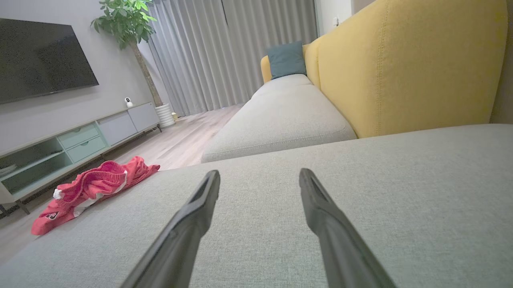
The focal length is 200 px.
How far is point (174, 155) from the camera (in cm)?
193.5
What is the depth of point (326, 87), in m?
1.18
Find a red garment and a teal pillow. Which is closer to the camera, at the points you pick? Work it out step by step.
Red garment: at (97, 184), depth ≈ 45.4 cm
Teal pillow: at (285, 54), depth ≈ 255.4 cm
Compare the depths: 45.4 < 255.4
Closer to the camera: red garment
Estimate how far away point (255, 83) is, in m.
3.67
